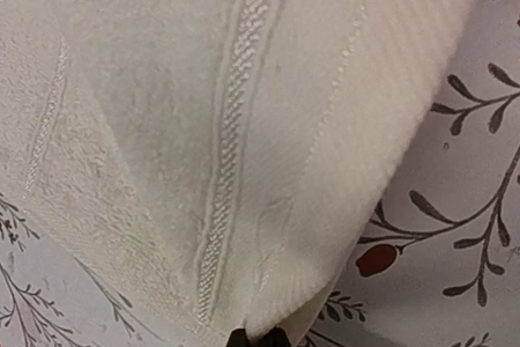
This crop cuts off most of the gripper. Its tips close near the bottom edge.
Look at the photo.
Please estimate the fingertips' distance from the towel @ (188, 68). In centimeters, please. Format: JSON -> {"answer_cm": 7.5}
